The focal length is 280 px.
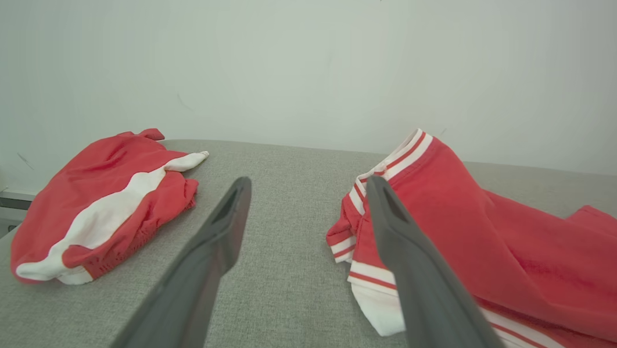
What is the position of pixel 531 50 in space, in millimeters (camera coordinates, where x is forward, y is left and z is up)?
(563, -455, 252)

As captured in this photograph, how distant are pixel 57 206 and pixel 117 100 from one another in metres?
0.484

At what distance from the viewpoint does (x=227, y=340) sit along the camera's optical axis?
0.198m

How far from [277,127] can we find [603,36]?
700 mm

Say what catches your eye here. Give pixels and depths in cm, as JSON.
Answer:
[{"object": "shirt", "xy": [101, 211], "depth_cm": 26.4}]

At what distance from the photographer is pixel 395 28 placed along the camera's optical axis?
1.844ft

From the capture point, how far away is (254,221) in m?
0.302

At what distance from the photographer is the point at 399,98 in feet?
2.043

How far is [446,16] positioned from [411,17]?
0.067m

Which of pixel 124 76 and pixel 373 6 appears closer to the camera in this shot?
pixel 373 6

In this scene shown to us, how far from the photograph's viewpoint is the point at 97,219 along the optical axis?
0.257 meters

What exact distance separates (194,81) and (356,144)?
39.8 centimetres

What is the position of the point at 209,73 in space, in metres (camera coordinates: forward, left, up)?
(0.622, 0.219, 0.222)

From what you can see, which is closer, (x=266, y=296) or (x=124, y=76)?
(x=266, y=296)

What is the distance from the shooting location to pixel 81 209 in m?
0.267

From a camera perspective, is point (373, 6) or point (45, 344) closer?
point (45, 344)

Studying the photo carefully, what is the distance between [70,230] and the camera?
9.51 inches

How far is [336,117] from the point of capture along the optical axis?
649 millimetres
